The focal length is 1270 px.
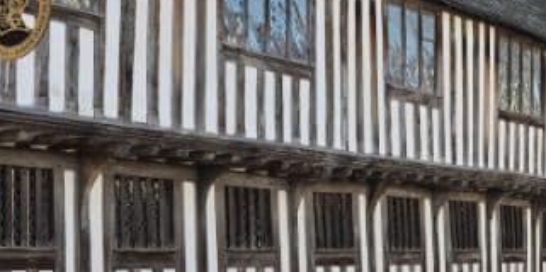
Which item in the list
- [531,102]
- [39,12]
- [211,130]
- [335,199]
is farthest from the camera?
[531,102]

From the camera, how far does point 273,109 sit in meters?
14.4

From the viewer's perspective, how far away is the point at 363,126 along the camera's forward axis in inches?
642

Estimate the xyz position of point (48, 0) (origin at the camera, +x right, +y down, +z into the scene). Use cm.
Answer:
(-171, -103, 959)

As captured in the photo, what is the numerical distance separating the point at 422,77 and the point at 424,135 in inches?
32.0

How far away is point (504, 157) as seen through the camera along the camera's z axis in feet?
66.7

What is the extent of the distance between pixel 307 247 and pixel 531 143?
23.8 ft

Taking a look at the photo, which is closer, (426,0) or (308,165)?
(308,165)

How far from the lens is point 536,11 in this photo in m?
23.2

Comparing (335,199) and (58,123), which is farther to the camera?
(335,199)

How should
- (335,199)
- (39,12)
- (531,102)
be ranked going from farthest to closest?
(531,102), (335,199), (39,12)

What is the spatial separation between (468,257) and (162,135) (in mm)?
8731

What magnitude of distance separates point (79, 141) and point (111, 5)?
1451 mm

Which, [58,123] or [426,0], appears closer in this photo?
[58,123]

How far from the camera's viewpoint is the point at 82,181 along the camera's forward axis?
1185cm

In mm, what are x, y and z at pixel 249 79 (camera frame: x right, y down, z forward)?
(-263, -630, 14056)

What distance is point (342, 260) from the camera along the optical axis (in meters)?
16.3

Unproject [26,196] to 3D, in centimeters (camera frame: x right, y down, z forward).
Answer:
(-221, 54, 1131)

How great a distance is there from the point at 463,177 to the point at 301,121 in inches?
167

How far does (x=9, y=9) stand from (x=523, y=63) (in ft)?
42.6

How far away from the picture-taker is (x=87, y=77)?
11604 millimetres

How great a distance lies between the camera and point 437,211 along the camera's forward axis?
1880 centimetres

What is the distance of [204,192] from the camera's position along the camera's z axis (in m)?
13.6
